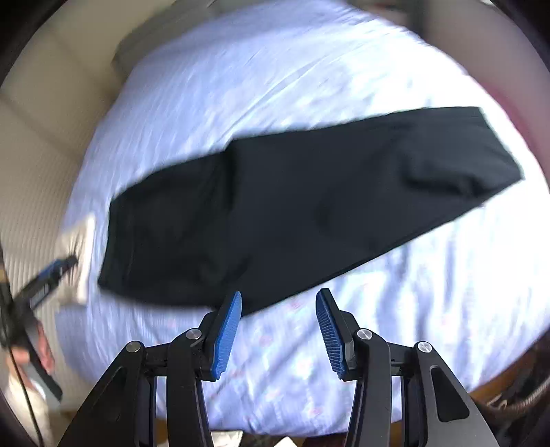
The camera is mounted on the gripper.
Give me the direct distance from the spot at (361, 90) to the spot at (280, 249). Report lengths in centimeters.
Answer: I get 35.8 centimeters.
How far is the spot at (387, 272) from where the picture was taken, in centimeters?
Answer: Roughly 23.3 centimeters from the viewpoint.
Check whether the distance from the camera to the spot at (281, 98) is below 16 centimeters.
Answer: No
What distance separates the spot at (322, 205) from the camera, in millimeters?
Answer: Close to 278 millimeters.
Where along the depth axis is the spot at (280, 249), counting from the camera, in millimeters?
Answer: 271 millimeters from the camera.
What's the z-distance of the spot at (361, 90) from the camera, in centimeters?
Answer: I'd say 33.1 centimeters.
